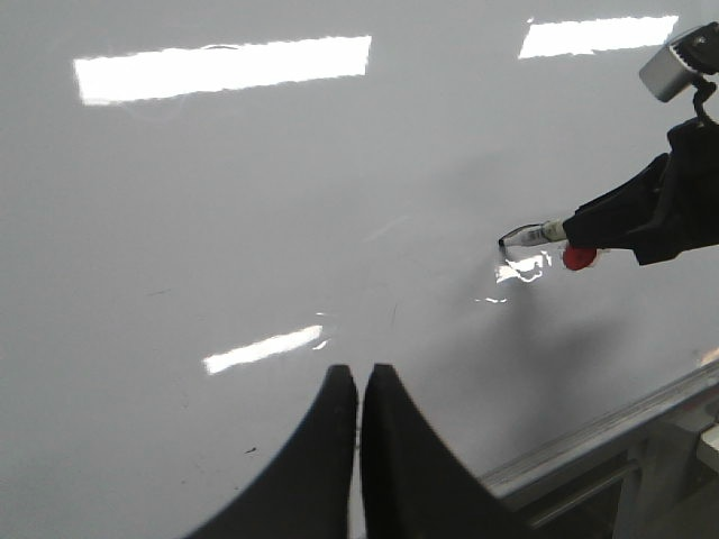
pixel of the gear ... No gear in view
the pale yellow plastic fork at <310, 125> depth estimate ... Not found
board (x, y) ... <224, 224>
